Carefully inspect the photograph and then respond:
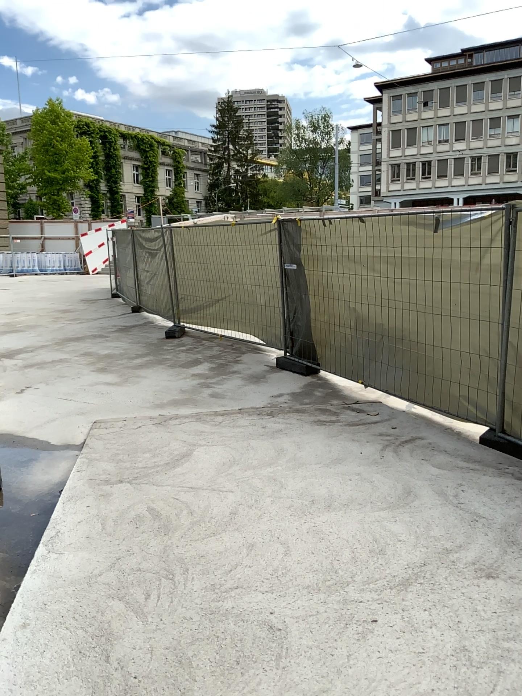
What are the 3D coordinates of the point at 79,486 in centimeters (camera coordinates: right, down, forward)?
(-125, 96, 395)

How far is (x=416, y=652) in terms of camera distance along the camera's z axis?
218cm

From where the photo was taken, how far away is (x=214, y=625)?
2.36m

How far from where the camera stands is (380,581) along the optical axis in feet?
8.75

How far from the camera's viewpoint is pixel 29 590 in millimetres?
2660

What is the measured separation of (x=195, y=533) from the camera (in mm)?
3201

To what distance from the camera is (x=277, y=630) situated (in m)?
2.32

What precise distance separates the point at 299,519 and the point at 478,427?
2350mm

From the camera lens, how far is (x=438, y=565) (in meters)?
2.81

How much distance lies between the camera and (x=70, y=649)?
7.32 ft

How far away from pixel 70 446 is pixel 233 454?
139cm

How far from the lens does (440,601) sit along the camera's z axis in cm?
251

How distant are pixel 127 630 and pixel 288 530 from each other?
44.0 inches

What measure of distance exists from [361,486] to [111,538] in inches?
63.9

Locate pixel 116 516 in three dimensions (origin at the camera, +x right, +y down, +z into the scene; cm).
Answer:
(-87, 102, 345)

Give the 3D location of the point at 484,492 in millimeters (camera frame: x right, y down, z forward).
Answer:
(1406, 927, 3672)
